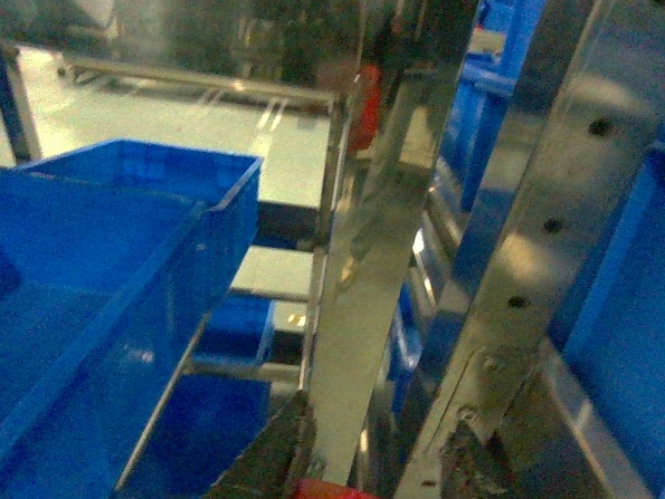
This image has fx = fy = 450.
Is it more than 20 inches from the camera to point 511,389? (yes/no)
no
How much distance separates the camera from point 493,355?
11.0 inches
Give me the depth of point 184,224.
19.9 inches
What distance separates point 617,291 from the camera?
9.9 inches
Point 577,376 — depth?
10.9 inches
Now find how far point 577,376 is from point 511,389.
1.6 inches
Of point 495,108 and point 629,252, which lies nearer to the camera?
point 629,252
